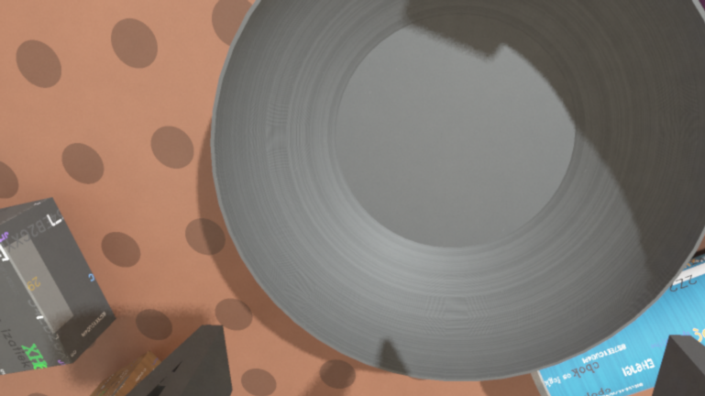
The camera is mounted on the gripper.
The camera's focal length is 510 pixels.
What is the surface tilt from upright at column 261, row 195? about 29 degrees
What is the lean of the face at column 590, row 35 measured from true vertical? about 47 degrees
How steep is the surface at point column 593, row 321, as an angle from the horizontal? about 79 degrees
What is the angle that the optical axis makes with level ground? about 67 degrees
